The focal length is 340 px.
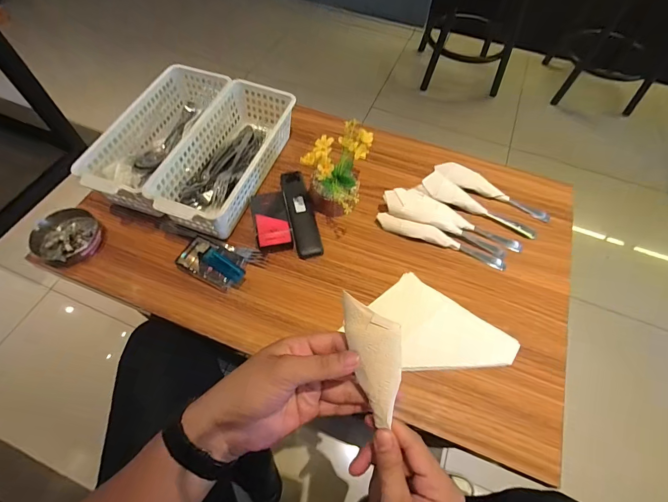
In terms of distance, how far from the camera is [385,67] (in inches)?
71.71

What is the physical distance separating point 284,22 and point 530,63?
54.31 inches

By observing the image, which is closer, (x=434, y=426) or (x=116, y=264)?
(x=434, y=426)

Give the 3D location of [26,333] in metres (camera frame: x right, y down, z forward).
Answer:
(-0.864, 0.232, 0.965)

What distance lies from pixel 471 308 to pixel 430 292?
0.215ft

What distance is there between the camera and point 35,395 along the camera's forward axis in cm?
99.0

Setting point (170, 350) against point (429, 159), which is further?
point (429, 159)

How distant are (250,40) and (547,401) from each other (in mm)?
2475

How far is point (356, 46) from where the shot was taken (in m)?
1.844

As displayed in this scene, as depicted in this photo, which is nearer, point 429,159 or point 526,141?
point 429,159

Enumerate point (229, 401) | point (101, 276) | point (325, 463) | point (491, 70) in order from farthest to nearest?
point (491, 70) > point (325, 463) > point (101, 276) > point (229, 401)

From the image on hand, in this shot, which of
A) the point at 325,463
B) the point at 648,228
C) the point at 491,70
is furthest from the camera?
the point at 491,70

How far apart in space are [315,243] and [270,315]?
0.134m

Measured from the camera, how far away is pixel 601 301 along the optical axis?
116.3cm

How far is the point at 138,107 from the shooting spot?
0.580 metres

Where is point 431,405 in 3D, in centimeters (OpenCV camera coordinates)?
(12.6, 20.0, 44.4)

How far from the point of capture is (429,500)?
26.9 cm

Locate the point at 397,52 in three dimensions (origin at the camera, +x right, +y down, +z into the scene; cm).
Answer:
(31.5, -97.6, 169.4)

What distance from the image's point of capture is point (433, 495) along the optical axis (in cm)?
26.9

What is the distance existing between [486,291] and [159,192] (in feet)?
1.705

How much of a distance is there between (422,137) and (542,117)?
507 mm

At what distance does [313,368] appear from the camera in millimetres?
273

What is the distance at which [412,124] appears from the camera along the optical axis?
1.665m
